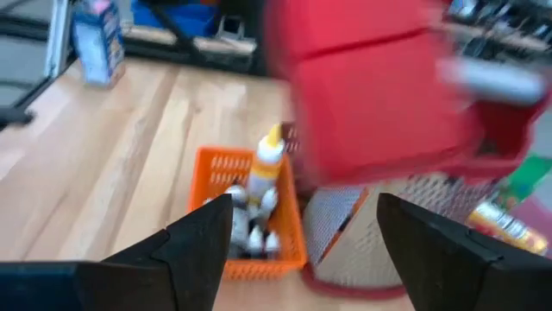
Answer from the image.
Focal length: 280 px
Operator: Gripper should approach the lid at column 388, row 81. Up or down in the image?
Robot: up
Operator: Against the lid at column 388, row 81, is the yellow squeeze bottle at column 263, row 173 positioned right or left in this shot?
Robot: left
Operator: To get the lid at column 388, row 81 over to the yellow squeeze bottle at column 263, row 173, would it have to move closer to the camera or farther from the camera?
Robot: farther
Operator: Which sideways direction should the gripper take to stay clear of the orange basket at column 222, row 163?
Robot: right
